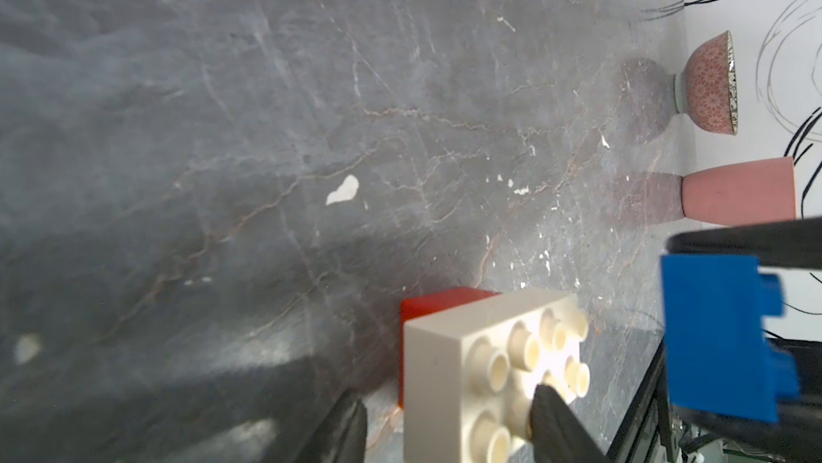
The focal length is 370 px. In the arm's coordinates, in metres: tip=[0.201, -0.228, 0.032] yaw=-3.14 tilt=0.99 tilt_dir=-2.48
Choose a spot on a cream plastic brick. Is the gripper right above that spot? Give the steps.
Cream plastic brick: pixel (466, 368)
Where the gripper would land: (445, 398)
Offset right in the image ≈ -0.008 m (measured parallel to the ground, though from here the point appears right of the landing spot)
Offset up in the image ≈ 0.012 m
Image right, in the arm's axes = (cos(yaw), sin(yaw)) = (cos(-3.14), sin(-3.14)) = (-1.000, -0.002)
Image up, in the arm's axes = (-sin(yaw), cos(yaw)) = (0.002, -1.000)
Move = offset right × image right + offset up × image up = -0.008 × (-1.000, -0.002) + 0.012 × (0.002, -1.000) = (0.008, -0.012) m
New position = tip + move = (0.201, -0.228) + (0.008, -0.012) = (0.209, -0.240) m
Distance to move = √(0.008² + (-0.012)²) = 0.014 m
Lined up (within 0.02 m)? 0.014 < 0.02, so yes
